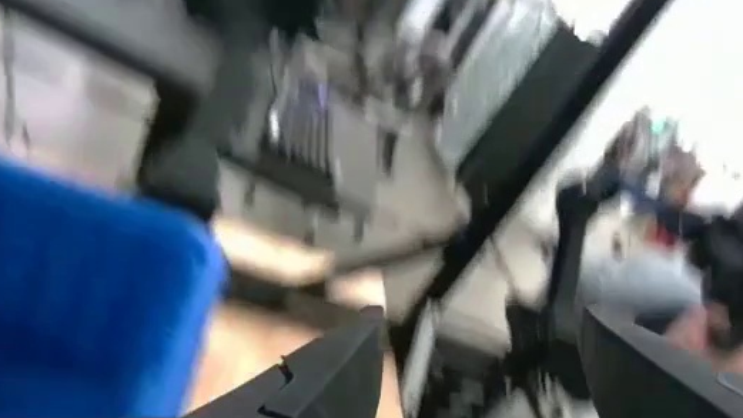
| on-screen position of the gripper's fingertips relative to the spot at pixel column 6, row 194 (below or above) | below |
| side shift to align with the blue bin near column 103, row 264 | 29 cm left |
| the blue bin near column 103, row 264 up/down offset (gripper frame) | 9 cm down |
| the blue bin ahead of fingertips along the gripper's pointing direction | 25 cm |
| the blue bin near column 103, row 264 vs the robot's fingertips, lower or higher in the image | higher |
